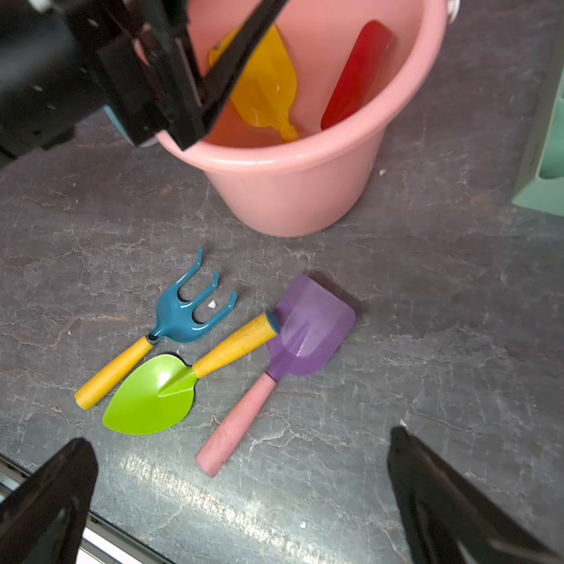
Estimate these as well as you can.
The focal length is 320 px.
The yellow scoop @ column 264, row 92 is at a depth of 33 cm.
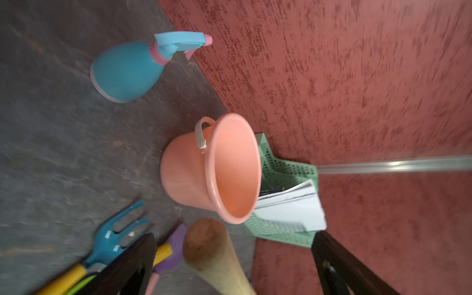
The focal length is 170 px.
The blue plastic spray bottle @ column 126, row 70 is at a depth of 26 cm.
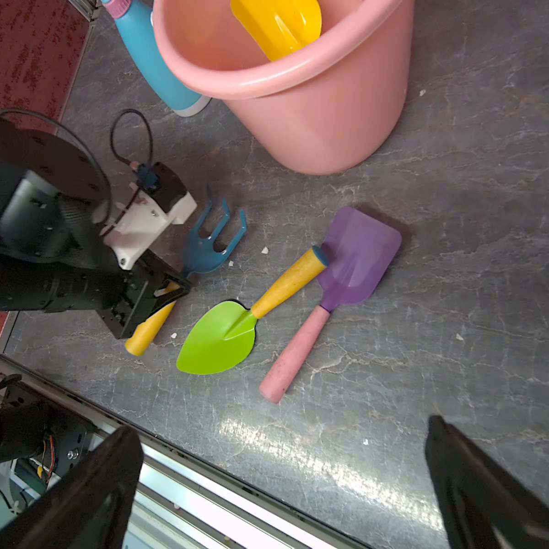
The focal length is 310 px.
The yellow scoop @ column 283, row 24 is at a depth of 32 cm.
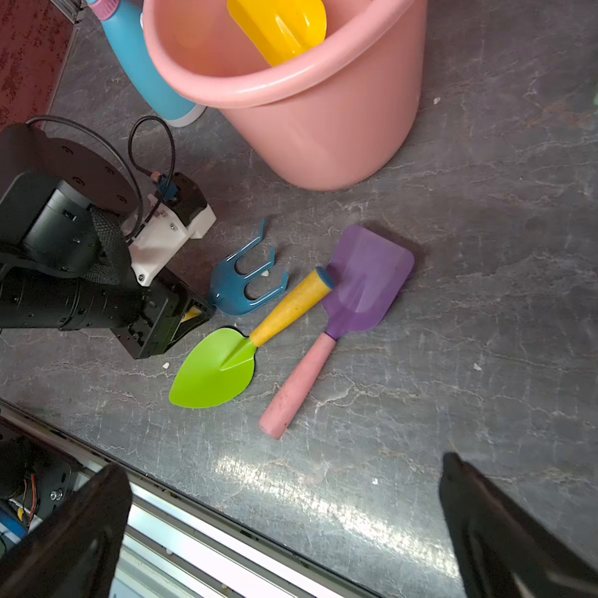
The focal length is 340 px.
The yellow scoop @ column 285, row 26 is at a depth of 32 cm.
